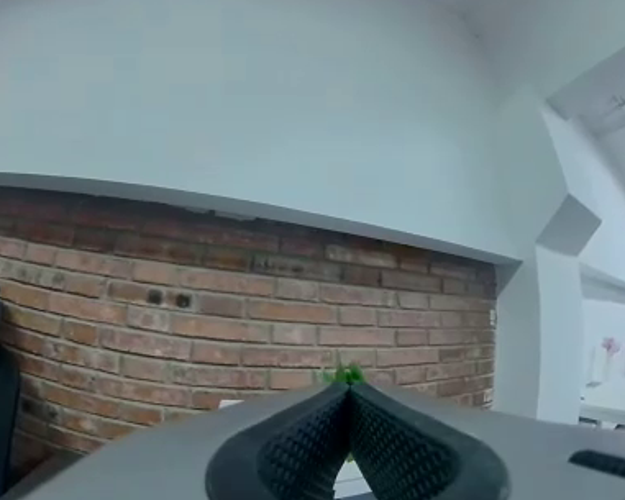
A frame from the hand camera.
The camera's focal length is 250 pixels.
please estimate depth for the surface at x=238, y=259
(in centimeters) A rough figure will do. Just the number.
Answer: 61
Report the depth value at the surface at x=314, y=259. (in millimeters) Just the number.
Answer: 661
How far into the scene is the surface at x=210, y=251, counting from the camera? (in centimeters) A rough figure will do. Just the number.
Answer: 60
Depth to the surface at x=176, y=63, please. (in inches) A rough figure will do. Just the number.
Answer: 22
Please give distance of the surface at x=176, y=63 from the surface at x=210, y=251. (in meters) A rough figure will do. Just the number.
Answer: 0.52
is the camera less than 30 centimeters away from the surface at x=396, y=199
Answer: no
